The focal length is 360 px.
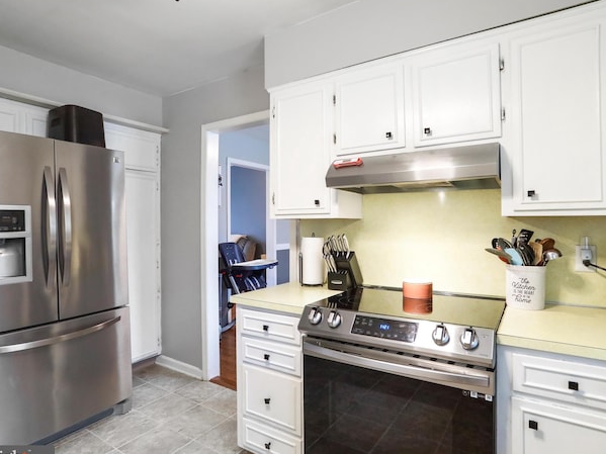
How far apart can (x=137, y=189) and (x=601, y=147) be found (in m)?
3.28

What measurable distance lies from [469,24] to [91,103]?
2895mm

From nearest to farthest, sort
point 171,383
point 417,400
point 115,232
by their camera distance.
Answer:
1. point 417,400
2. point 115,232
3. point 171,383

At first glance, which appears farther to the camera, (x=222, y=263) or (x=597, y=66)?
(x=222, y=263)

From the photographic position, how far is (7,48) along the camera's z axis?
8.27 feet

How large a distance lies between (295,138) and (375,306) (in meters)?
1.12

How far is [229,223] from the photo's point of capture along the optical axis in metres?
4.92

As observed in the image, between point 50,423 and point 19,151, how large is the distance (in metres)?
1.58

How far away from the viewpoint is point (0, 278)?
1931mm

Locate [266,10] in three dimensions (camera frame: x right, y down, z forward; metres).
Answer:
(-0.21, -1.26, 2.08)

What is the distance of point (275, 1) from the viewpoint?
1.99 meters

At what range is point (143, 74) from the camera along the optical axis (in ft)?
9.79

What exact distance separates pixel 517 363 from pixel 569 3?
57.5 inches

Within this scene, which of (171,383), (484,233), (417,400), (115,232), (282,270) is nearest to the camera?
(417,400)

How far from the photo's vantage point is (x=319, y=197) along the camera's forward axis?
2.12 meters

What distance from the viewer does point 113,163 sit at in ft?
8.23

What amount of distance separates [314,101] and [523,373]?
1.69 meters

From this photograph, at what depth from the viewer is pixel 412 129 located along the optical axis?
1.83m

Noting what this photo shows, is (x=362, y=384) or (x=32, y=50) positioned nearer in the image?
(x=362, y=384)

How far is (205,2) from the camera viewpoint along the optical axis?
200 centimetres

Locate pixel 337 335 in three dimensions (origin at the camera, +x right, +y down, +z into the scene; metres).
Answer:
(0.15, 0.48, 1.60)

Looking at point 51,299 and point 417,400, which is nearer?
point 417,400

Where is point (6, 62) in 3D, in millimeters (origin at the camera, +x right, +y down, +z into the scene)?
(-2095, -1166, 2517)
